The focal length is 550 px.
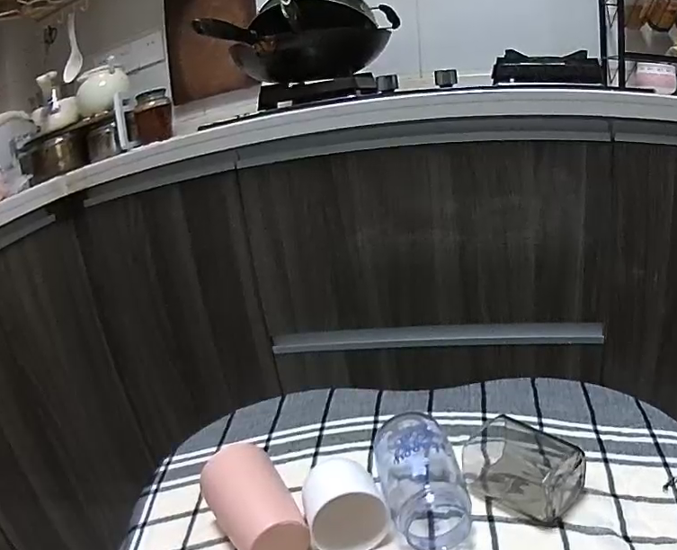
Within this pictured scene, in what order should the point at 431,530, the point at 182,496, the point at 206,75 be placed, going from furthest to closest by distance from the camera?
the point at 206,75, the point at 182,496, the point at 431,530

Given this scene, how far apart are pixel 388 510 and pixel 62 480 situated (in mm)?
773

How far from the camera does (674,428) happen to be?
482mm

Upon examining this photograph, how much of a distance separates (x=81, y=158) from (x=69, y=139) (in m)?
0.069

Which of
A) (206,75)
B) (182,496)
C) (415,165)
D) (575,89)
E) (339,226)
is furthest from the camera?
(206,75)

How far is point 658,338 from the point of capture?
0.813m

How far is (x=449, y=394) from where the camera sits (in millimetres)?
621

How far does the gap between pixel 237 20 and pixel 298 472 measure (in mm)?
1246

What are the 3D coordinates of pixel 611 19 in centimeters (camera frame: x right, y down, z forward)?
(58.4, -65.8, 112.1)

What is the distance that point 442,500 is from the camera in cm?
38.9

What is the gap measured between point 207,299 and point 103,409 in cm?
33.1

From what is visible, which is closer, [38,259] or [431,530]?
[431,530]

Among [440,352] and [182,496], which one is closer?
[182,496]

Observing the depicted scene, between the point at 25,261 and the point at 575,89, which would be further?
the point at 25,261

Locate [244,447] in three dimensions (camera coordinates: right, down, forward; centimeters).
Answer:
(-8.8, 14.8, 47.5)

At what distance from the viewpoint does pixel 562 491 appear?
0.389 m

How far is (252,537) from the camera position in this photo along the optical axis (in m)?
0.392

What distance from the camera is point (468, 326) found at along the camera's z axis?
0.904 meters

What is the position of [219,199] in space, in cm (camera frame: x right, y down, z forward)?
(-20.6, -13.5, 93.8)

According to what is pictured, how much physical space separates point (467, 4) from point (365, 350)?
89.2 cm

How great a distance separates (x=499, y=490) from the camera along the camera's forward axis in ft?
1.444

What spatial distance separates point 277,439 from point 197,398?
0.545 meters

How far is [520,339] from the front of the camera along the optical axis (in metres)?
0.878
